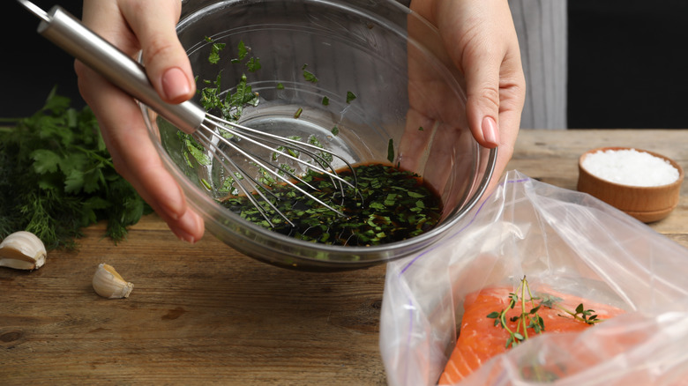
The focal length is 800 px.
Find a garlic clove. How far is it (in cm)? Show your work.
Position in the image: (110, 283)
Edges: (95, 271), (128, 295)
Size in the image = sqrt((128 - 95)^2 + (295 - 271)^2) = 41 px
Physical size: about 2.5 cm
Depth = focal length * physical size / size in the image = 800 * 2.5 / 41 = 48.8 cm
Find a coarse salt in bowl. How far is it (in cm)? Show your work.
Position in the image: (631, 181)
Edges: (579, 165), (678, 194)
Size in the image = sqrt((678 - 579)^2 + (194 - 165)^2) = 103 px
Physical size: about 7.4 cm
Depth = focal length * physical size / size in the image = 800 * 7.4 / 103 = 57.5 cm
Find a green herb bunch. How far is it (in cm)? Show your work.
Position in the image: (533, 314)
Edges: (487, 316), (593, 309)
Size in the image = sqrt((593 - 487)^2 + (316 - 309)^2) = 106 px
Physical size: about 5.9 cm
Depth = focal length * physical size / size in the image = 800 * 5.9 / 106 = 44.5 cm
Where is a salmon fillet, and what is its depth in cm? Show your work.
Position in the image: (496, 337)
Edges: (455, 346), (621, 309)
Size in the image = sqrt((621 - 455)^2 + (346 - 309)^2) = 170 px
Physical size: about 9.4 cm
Depth = focal length * physical size / size in the image = 800 * 9.4 / 170 = 44.2 cm
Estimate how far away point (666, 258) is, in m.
0.461
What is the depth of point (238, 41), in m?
0.494
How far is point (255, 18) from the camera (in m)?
0.497
